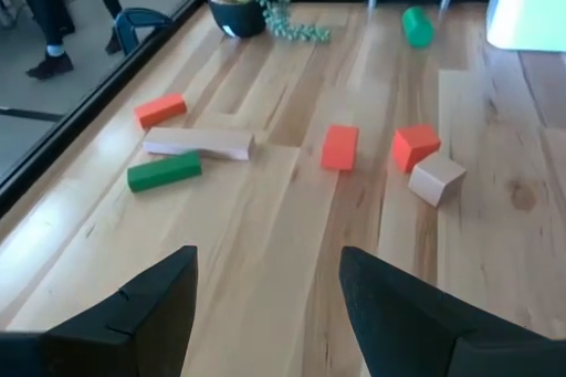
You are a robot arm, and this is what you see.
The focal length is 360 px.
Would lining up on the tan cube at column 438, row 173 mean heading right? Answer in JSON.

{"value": true}

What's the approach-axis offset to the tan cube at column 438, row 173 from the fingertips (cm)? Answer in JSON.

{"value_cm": 18.9}

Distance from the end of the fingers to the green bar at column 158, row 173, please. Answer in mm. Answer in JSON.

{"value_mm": 274}

